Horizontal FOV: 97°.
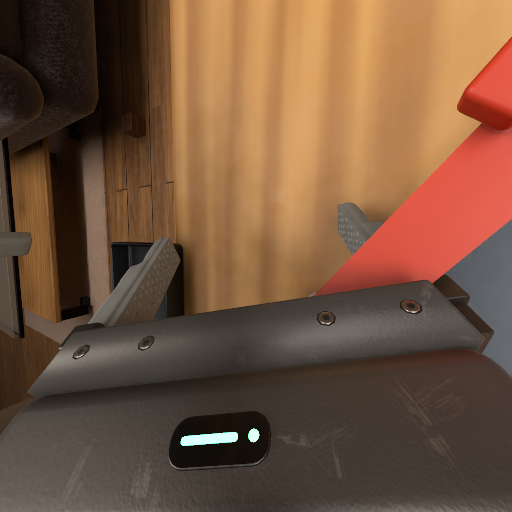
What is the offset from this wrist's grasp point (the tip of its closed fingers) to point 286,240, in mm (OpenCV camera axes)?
(26, 2, 25)

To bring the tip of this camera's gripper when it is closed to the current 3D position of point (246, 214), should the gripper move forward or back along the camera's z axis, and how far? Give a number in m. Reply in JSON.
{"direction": "forward", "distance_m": 0.041}

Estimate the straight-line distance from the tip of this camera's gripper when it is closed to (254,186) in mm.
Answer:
56

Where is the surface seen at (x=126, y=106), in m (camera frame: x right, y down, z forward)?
(-0.841, -0.971, 1.466)

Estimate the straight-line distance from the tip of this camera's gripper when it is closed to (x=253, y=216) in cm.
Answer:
4.2

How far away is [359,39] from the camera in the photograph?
5.61 inches

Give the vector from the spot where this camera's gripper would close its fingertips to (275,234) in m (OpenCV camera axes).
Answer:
(0.018, -0.003, 0.029)

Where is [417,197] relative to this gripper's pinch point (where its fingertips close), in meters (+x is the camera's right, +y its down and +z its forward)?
(0.051, -0.003, -0.084)

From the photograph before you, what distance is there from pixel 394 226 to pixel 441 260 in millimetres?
16

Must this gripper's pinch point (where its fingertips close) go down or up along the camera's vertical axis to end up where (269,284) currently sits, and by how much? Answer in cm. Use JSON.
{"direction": "down", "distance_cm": 3.8}

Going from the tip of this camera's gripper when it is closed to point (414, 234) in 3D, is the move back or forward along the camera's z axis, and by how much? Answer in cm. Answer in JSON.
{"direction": "back", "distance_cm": 8.3}

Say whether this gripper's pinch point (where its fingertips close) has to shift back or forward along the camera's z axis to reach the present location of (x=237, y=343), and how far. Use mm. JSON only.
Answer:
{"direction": "back", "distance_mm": 94}

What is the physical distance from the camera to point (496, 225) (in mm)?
60

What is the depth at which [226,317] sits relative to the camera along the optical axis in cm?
6.6

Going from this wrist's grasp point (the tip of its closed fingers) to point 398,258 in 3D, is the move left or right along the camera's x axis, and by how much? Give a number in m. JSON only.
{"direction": "right", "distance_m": 0.047}

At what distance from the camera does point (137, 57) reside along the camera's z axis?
1378 mm

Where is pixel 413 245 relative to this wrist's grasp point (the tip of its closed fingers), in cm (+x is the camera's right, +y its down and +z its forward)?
(5.1, 1.1, -8.2)

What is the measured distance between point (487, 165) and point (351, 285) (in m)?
0.049

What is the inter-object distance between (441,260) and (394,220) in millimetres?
17

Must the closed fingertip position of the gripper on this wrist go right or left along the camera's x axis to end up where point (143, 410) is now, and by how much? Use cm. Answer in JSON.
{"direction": "left", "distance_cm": 2.2}
